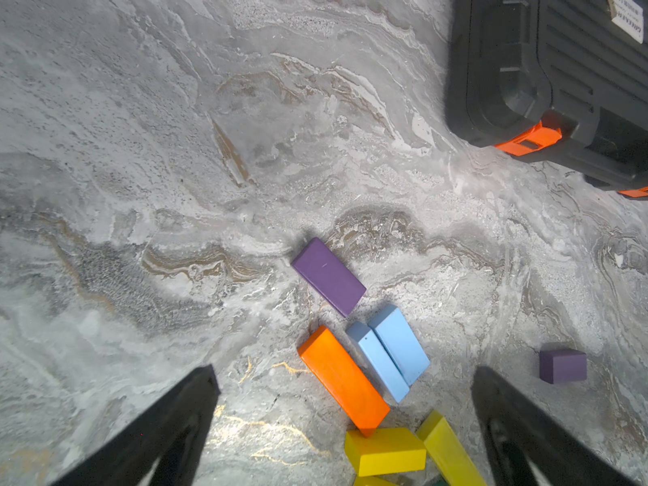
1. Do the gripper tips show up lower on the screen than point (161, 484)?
No
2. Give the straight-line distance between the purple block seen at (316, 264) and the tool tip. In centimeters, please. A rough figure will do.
12 cm
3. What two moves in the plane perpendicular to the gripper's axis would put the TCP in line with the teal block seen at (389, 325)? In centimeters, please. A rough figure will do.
Right 4 cm, then down 8 cm
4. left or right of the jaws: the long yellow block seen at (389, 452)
Right
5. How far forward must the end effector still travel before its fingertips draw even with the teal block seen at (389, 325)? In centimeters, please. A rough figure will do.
11 cm
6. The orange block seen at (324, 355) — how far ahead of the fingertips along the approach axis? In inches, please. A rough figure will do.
3 in
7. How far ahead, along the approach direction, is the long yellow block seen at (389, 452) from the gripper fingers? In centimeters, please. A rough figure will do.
5 cm
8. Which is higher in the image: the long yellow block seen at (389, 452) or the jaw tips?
The jaw tips
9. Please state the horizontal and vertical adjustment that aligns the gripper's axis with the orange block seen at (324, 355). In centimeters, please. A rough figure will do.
Left 2 cm, then down 9 cm
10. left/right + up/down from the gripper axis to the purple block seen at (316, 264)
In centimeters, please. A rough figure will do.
Left 2 cm, then down 3 cm
